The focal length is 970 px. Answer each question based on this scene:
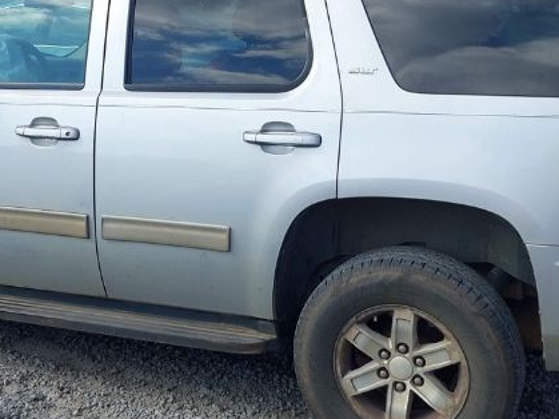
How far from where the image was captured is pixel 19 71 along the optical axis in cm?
414

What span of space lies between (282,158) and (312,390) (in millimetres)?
867

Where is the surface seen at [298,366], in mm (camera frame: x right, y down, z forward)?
(68, 585, 3644)

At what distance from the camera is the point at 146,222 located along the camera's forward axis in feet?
12.4

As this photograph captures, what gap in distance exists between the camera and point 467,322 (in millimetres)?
3362

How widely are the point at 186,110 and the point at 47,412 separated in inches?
53.3

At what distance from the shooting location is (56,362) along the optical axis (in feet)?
14.6

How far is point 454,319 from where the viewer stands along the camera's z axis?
3.38 meters

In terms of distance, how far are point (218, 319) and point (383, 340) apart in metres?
0.70

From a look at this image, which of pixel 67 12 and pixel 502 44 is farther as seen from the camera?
pixel 67 12

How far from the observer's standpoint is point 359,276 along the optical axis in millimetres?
3491

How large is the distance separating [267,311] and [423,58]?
1.12 metres

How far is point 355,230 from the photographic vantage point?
3811 millimetres

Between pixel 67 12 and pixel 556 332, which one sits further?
pixel 67 12

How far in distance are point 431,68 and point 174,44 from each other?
106cm

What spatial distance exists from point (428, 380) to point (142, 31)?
1.78 metres

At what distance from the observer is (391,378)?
3531 millimetres

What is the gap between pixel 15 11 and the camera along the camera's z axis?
4.24m

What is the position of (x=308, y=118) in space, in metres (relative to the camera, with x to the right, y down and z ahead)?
(0.11, -0.34, 3.55)

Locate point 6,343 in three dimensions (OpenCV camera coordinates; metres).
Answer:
(-1.32, 0.65, 4.65)
